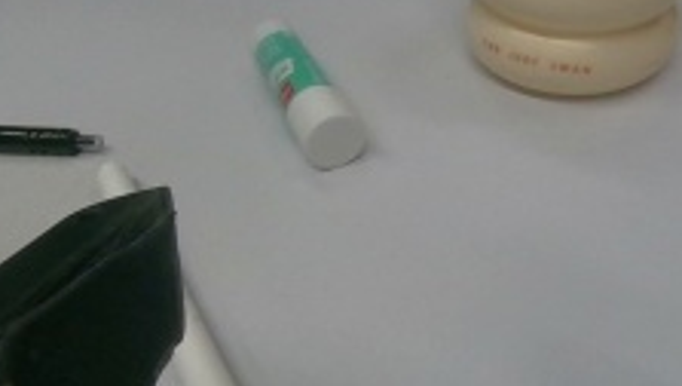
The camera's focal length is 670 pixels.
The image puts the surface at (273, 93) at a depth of 303mm.
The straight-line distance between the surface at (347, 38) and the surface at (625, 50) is 152mm.
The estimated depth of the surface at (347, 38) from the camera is 364mm.
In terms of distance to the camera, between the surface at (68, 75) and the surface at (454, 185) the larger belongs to the surface at (68, 75).
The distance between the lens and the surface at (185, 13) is 408mm.
